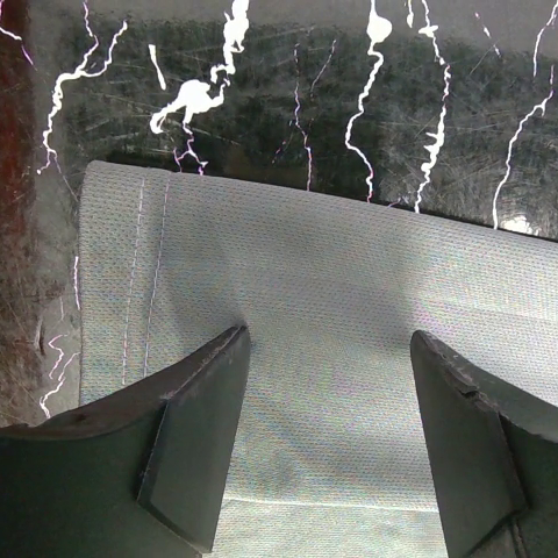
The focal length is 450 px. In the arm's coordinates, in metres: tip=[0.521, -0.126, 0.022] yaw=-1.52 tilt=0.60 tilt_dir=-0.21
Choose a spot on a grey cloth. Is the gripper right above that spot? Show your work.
Grey cloth: at (330, 279)
Spot straight below the gripper: (326, 337)
Gap right in the image: about 0.001 m
Gap up in the image: about 0.020 m
Image right, in the arm's axes = (cos(yaw), sin(yaw)) = (cos(-1.52), sin(-1.52)) = (0.051, -0.999)
Image up, in the arm's axes = (-sin(yaw), cos(yaw)) = (0.999, 0.051)
Move = gap right * image right + gap up * image up = 0.001 * (0.051, -0.999) + 0.020 * (0.999, 0.051) = (0.020, 0.000) m
New position = tip + move = (0.521, -0.126) + (0.020, 0.000) = (0.541, -0.126) m
Length of the move = sqrt(0.020^2 + 0.000^2) = 0.02000 m
Lined up (within 0.02 m)? 0.02000 >= 0.02, so no
